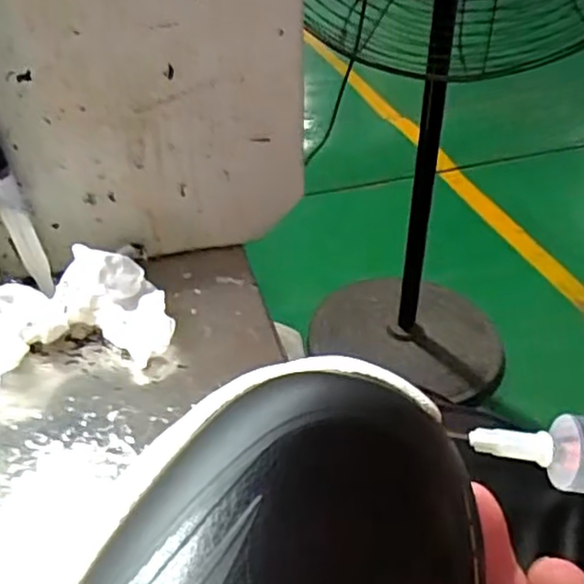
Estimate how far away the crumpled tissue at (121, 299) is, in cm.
37.7
